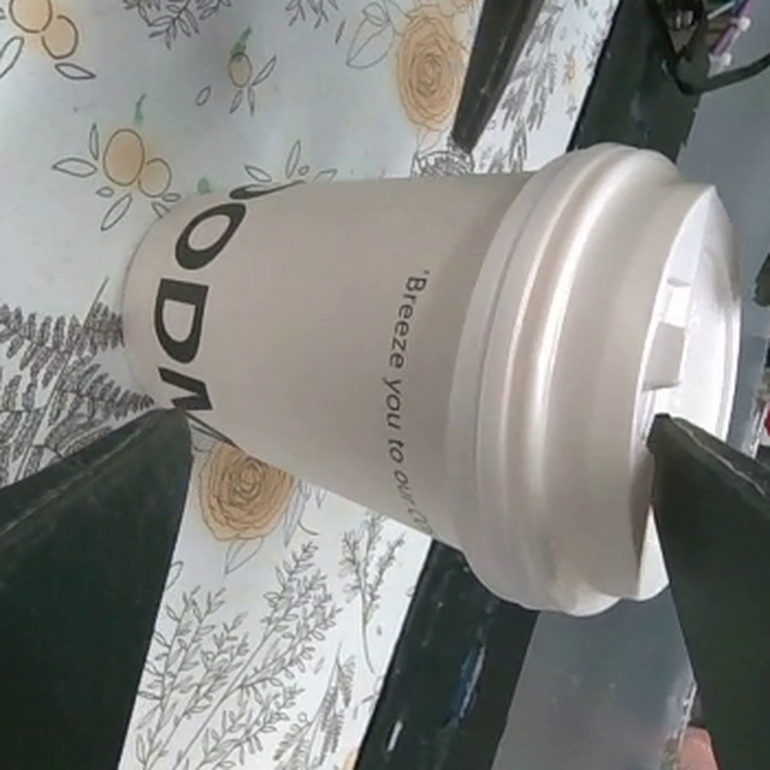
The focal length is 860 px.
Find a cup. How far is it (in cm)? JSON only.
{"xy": [334, 345], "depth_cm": 15.8}
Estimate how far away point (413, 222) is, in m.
0.159
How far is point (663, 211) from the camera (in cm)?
14.1
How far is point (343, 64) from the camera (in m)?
0.257
